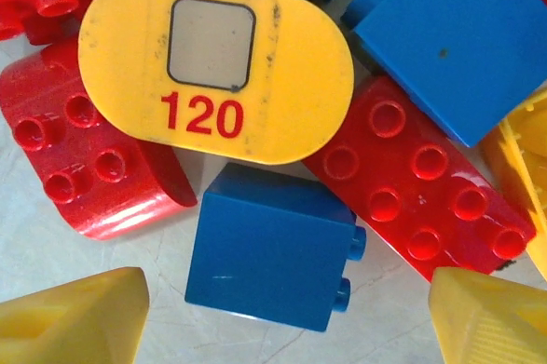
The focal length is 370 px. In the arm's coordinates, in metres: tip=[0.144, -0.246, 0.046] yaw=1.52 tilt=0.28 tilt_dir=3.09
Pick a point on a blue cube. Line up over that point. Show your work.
Blue cube: pixel (267, 246)
Spot straight below the gripper: (288, 285)
Gap right in the image ~ -0.006 m
Gap up in the image ~ 0.011 m
Image right, in the arm's axes = (cos(yaw), sin(yaw)) = (cos(1.52), sin(1.52)) = (0.051, 0.999)
Image up, in the arm's axes = (-sin(yaw), cos(yaw)) = (-0.999, 0.051)
Move = gap right * image right + gap up * image up = -0.006 * (0.051, 0.999) + 0.011 * (-0.999, 0.051) = (-0.011, -0.005) m
Target = tip + move = (0.144, -0.246) + (-0.011, -0.005) = (0.133, -0.251) m
Length of the move = sqrt((-0.011)**2 + (-0.005)**2) = 0.012 m
Lined up already (within 0.02 m)? 0.012 < 0.02, so yes
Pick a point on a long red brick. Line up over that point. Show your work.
Long red brick: pixel (417, 195)
Spot straight below the gripper: (288, 285)
Gap right in the image ~ 0.034 m
Gap up in the image ~ 0.022 m
Image right, in the arm's axes = (cos(yaw), sin(yaw)) = (cos(1.52), sin(1.52)) = (0.051, 0.999)
Image up, in the arm's axes = (-sin(yaw), cos(yaw)) = (-0.999, 0.051)
Move = gap right * image right + gap up * image up = 0.034 * (0.051, 0.999) + 0.022 * (-0.999, 0.051) = (-0.020, 0.035) m
Target = tip + move = (0.144, -0.246) + (-0.020, 0.035) = (0.124, -0.211) m
Length of the move = sqrt((-0.020)**2 + 0.035**2) = 0.040 m
Lined up already (within 0.02 m)? 0.040 >= 0.02, so no
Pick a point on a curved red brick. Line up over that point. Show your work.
Curved red brick: pixel (87, 149)
Spot straight below the gripper: (288, 285)
Gap right in the image ~ -0.055 m
Gap up in the image ~ 0.034 m
Image right, in the arm's axes = (cos(yaw), sin(yaw)) = (cos(1.52), sin(1.52)) = (0.051, 0.999)
Image up, in the arm's axes = (-sin(yaw), cos(yaw)) = (-0.999, 0.051)
Move = gap right * image right + gap up * image up = -0.055 * (0.051, 0.999) + 0.034 * (-0.999, 0.051) = (-0.037, -0.053) m
Target = tip + move = (0.144, -0.246) + (-0.037, -0.053) = (0.107, -0.299) m
Length of the move = sqrt((-0.037)**2 + (-0.053)**2) = 0.065 m
Lined up already (within 0.02 m)? 0.065 >= 0.02, so no
